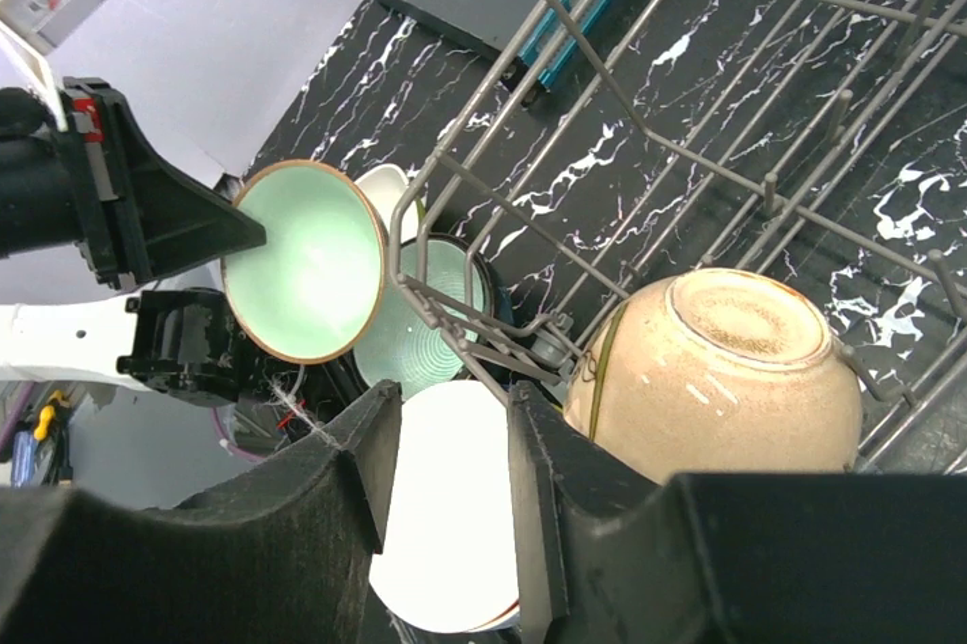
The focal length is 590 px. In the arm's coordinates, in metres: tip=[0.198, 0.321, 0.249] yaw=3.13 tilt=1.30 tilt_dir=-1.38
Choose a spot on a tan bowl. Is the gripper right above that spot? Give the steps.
Tan bowl: pixel (717, 389)
Going straight down, the gripper lands at: (702, 474)
Error right in the picture ≈ 0.046 m
Error up in the picture ≈ 0.013 m
Picture right, in the arm's axes = (cos(yaw), sin(yaw)) = (cos(3.13), sin(3.13)) = (-1.000, 0.012)
Picture up, in the arm's axes = (-sin(yaw), cos(yaw)) = (-0.012, -1.000)
Move = error right × picture right + error up × picture up = 0.046 × (-1.000, 0.012) + 0.013 × (-0.012, -1.000) = (-0.046, -0.012) m
New position = tip + move = (0.198, 0.321) + (-0.046, -0.012) = (0.152, 0.309) m
Length of the move = √((-0.046)² + (-0.012)²) = 0.048 m
Lined up (within 0.02 m)? 0.048 ≥ 0.02, so no
